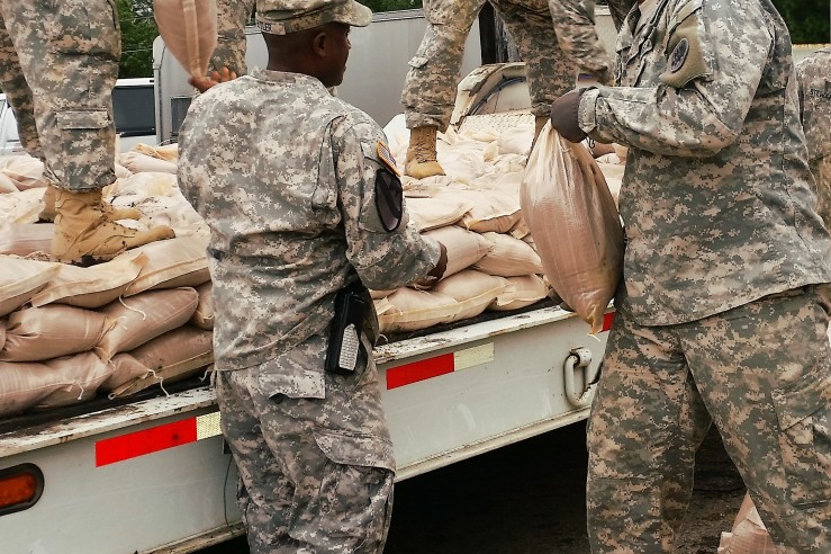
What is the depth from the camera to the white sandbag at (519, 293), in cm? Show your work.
Edges: (491, 304), (546, 297)
Actual size across the view ≈ 15.6 cm
Size in pixels = sqrt((546 - 491)^2 + (304 - 297)^2) = 55 px
Focal length ≈ 1280 px
Depth = focal length * actual size / size in pixels = 1280 * 15.6 / 55 = 363.1 cm
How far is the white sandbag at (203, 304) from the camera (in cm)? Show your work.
Edges: (208, 282), (201, 329)
Actual size across the view ≈ 10.7 cm
Size in pixels = sqrt((208 - 201)^2 + (329 - 282)^2) = 48 px
Depth = focal length * actual size / size in pixels = 1280 * 10.7 / 48 = 285.3 cm
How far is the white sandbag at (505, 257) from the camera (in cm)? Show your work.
Edges: (477, 261), (543, 273)
Actual size across the view ≈ 18.8 cm
Size in pixels = sqrt((543 - 477)^2 + (273 - 261)^2) = 67 px
Depth = focal length * actual size / size in pixels = 1280 * 18.8 / 67 = 359.2 cm
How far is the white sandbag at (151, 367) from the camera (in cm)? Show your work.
Edges: (102, 388), (212, 339)
Actual size across the view ≈ 25.8 cm
Size in pixels = sqrt((212 - 102)^2 + (388 - 339)^2) = 120 px
Depth = focal length * actual size / size in pixels = 1280 * 25.8 / 120 = 275.2 cm
